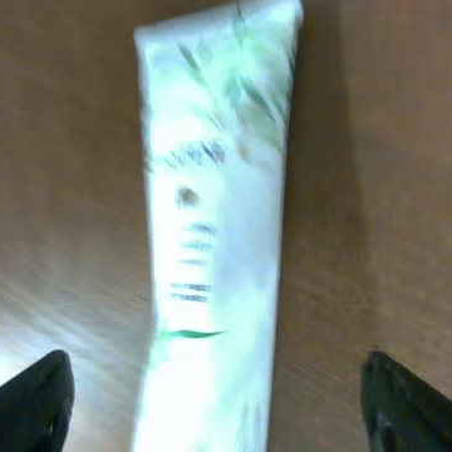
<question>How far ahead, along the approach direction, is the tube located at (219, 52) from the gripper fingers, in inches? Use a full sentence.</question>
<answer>Moving straight along its axis, the tool tip reaches the level of the tube located at (219, 52) after 3.7 inches.</answer>
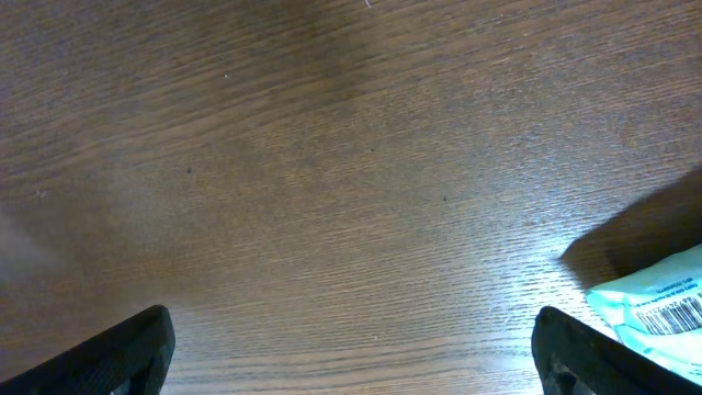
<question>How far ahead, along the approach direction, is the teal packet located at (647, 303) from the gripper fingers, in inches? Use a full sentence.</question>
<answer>Moving straight along its axis, the tool tip reaches the level of the teal packet located at (647, 303) after 2.1 inches.</answer>
